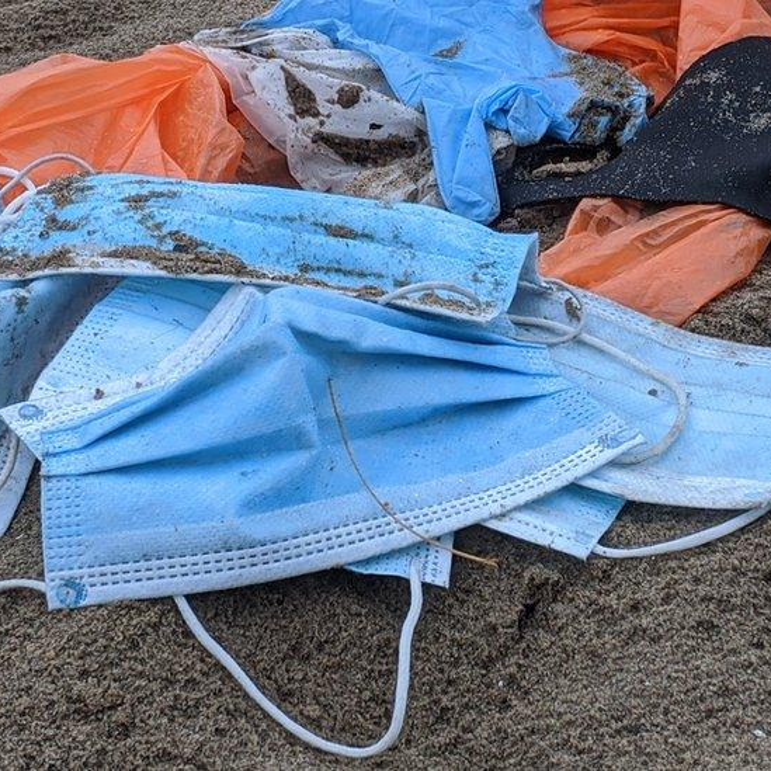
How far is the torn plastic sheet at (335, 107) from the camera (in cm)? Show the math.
Opposite edges: (188, 43), (452, 208)
Actual size ≈ 10.4 cm
Size in pixels = √((452 - 188)² + (208 - 43)²) = 311 px
Focal length ≈ 2760 px
Depth = focal length · actual size / size in pixels = 2760 · 10.4 / 311 = 92.3 cm
